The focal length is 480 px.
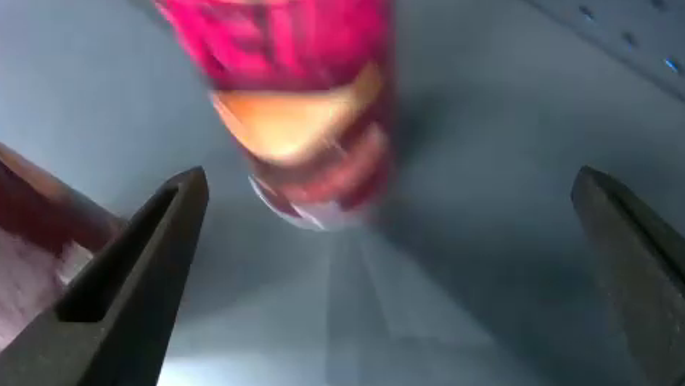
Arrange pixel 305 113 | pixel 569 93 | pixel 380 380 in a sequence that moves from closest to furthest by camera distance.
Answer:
pixel 305 113 → pixel 380 380 → pixel 569 93

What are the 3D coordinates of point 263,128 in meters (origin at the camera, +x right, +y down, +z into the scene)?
(-0.023, -0.019, 0.139)

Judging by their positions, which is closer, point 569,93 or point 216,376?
point 216,376

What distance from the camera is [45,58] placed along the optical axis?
0.852ft

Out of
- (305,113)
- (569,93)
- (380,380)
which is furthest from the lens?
(569,93)

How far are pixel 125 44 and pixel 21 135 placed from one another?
0.072 metres

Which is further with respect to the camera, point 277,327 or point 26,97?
point 26,97

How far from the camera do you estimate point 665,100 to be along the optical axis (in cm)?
23.7

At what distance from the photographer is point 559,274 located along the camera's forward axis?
0.202m

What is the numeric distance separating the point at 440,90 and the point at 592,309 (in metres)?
0.125

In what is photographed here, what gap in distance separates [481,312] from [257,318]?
9.4 cm

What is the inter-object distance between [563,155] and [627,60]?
6.7 centimetres

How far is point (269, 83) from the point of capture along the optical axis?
122 mm

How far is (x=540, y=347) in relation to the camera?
0.191m

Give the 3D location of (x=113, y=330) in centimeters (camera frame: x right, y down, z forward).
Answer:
(-3.6, 2.2, 7.5)

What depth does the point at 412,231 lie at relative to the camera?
21.2 centimetres

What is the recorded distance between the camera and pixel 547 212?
0.214 m

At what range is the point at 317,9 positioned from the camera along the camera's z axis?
0.346 feet

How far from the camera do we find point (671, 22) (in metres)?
0.214

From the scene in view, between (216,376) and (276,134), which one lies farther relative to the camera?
(216,376)

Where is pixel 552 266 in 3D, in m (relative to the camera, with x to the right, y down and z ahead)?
(0.091, 0.032, 0.204)

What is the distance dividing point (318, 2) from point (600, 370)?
6.97 inches
